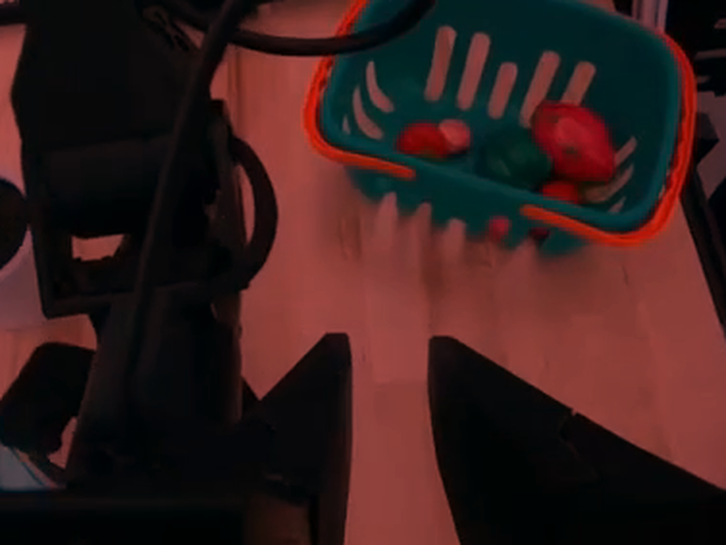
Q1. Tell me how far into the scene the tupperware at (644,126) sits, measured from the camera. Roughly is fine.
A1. 431 mm.

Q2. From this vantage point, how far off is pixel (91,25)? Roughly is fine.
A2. Pixel (91,25) sits about 202 mm away.

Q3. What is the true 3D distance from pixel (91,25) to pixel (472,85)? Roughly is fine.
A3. approx 351 mm

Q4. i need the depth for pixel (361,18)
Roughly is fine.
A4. I'd estimate 434 mm.

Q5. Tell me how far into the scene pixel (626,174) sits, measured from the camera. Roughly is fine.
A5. Pixel (626,174) sits about 436 mm away.

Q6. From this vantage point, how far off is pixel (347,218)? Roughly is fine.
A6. Maybe 477 mm.

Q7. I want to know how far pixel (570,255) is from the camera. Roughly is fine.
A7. It's roughly 466 mm from the lens.

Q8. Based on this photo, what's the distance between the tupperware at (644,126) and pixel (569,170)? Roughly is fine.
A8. I get 56 mm.

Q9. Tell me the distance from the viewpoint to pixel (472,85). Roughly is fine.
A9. It's about 498 mm away.

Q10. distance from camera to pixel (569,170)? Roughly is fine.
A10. Roughly 455 mm from the viewpoint.

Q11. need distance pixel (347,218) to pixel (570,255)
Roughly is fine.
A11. Best guess: 167 mm.

